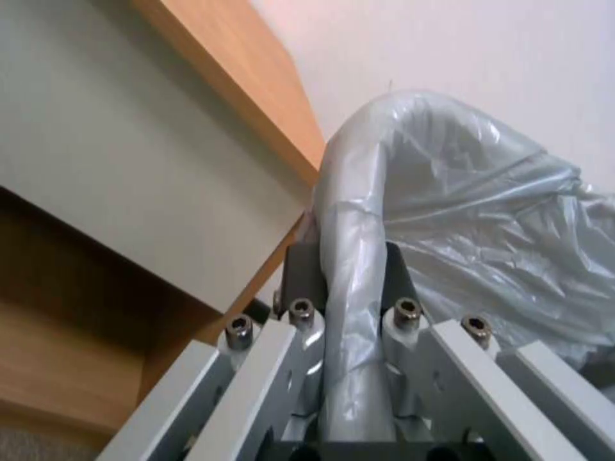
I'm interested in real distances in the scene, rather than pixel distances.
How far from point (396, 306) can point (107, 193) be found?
0.223 meters

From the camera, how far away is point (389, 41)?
21.83 inches

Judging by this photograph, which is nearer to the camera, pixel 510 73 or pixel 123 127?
pixel 123 127

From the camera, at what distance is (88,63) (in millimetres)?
186

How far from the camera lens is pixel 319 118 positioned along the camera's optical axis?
595mm

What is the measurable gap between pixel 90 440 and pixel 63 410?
46 mm

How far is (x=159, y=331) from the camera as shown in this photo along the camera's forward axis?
0.457m

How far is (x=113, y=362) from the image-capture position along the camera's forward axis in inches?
17.11

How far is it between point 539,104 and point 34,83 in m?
0.852

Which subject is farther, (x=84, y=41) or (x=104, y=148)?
(x=104, y=148)

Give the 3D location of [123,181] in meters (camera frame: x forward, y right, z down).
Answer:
(0.227, -0.135, -0.025)

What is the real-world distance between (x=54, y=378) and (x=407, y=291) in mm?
451

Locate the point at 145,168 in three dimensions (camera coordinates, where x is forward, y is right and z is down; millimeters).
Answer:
(226, -118, -32)

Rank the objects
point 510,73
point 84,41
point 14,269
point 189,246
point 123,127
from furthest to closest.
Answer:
point 510,73, point 14,269, point 189,246, point 123,127, point 84,41

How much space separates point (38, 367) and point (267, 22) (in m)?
0.473

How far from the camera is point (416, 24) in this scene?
1.805 ft

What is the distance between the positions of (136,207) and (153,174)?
0.028m

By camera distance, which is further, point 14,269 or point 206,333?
point 14,269

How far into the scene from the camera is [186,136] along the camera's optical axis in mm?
219

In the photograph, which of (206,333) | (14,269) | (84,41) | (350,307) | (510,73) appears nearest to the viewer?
(350,307)

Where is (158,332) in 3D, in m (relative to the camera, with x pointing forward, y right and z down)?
(0.462, -0.222, 0.118)

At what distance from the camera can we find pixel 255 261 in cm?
28.9

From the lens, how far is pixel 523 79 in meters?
0.645
